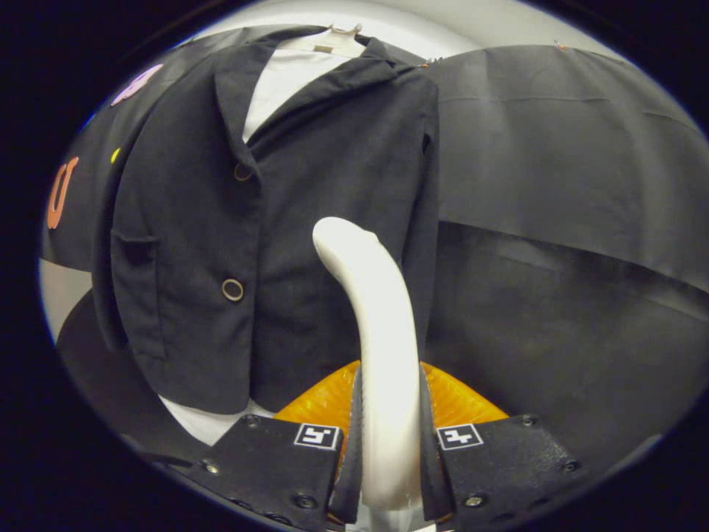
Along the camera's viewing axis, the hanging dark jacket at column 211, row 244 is 18.5 cm out.
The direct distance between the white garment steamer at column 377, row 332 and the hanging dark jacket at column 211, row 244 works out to 16.8 cm.
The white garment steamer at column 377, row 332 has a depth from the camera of 12.1 cm.
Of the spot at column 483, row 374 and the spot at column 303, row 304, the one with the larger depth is the spot at column 483, row 374.
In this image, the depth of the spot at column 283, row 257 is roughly 21.0 cm.
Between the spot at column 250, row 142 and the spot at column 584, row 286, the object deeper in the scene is the spot at column 584, row 286.
